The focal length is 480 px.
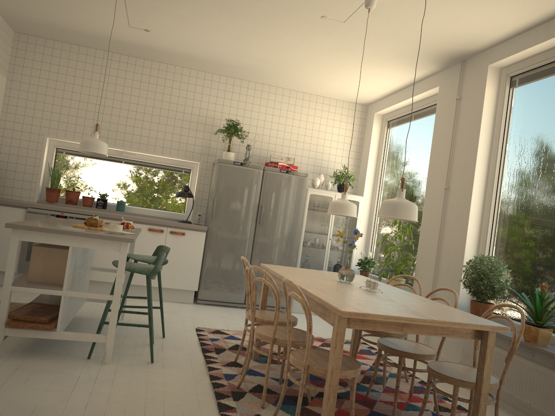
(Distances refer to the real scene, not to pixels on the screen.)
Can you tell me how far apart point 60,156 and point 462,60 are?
4.74 m

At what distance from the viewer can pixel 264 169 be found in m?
5.90

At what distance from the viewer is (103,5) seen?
14.9 feet

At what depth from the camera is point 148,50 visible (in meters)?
5.69

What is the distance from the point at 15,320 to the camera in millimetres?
3145

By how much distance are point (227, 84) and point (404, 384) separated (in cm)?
427

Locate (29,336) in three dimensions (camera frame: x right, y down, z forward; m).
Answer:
(-1.61, 0.86, 3.13)

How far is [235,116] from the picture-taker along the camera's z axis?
632cm

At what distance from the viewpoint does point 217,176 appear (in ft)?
18.9

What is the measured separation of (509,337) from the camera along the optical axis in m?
3.44

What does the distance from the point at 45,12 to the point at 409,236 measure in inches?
175

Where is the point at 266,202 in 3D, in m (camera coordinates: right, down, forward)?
(-0.13, -0.02, 5.89)

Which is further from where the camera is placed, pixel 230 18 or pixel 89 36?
pixel 89 36

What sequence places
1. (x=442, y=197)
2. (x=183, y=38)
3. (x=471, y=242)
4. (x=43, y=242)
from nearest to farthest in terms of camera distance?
(x=43, y=242) → (x=471, y=242) → (x=442, y=197) → (x=183, y=38)

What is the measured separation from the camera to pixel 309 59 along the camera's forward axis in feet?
17.1

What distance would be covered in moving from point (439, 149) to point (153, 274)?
307 cm

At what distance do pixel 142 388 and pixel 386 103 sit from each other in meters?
4.67

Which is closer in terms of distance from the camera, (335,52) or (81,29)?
(335,52)

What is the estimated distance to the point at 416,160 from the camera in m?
5.60

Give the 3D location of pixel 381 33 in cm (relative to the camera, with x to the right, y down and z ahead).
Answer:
(93, -152, 428)

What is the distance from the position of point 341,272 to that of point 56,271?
196cm

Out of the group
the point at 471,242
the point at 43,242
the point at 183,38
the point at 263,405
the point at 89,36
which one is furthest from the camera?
the point at 89,36

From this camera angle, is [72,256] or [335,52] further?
[335,52]
